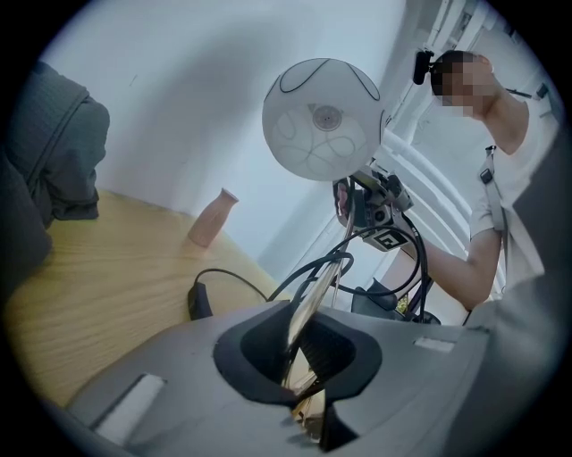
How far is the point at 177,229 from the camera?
0.774ft

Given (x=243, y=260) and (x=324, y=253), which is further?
(x=324, y=253)

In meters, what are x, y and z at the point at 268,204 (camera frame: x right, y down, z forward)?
(-0.116, -0.138, 0.773)

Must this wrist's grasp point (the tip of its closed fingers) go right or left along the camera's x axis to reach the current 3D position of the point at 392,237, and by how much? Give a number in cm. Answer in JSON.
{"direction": "right", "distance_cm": 16.3}

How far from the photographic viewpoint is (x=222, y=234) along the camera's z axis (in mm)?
400

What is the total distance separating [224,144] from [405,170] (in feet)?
4.718

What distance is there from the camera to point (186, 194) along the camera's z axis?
11.36 inches

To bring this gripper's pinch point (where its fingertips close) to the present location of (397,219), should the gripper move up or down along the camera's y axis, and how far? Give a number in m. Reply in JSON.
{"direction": "up", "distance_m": 0.068}

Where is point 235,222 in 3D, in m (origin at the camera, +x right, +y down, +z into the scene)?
(-0.240, -0.026, 0.587)

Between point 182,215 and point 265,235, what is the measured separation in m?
0.790

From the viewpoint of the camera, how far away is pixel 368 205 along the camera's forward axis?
215mm

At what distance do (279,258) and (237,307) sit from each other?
103.7 centimetres

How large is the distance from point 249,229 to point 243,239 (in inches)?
2.78

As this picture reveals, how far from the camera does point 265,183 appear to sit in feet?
1.995

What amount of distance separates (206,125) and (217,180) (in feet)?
0.531

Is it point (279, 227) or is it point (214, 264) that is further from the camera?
point (279, 227)

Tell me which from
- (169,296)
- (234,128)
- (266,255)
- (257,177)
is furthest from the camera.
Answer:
(266,255)

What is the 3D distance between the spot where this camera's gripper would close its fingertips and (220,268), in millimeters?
207

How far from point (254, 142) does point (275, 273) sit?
3.230 ft

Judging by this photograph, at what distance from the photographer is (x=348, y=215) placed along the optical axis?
21.2 centimetres

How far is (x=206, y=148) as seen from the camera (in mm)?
264

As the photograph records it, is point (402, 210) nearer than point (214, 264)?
Yes

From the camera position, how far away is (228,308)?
0.608ft

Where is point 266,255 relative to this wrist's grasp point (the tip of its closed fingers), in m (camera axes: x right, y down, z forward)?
(-0.212, 0.206, 1.135)

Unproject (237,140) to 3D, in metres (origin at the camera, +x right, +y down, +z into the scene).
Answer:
(-0.143, -0.246, 0.324)

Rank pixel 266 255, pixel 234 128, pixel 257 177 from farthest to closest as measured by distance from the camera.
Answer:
1. pixel 266 255
2. pixel 257 177
3. pixel 234 128

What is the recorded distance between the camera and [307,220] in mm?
1262
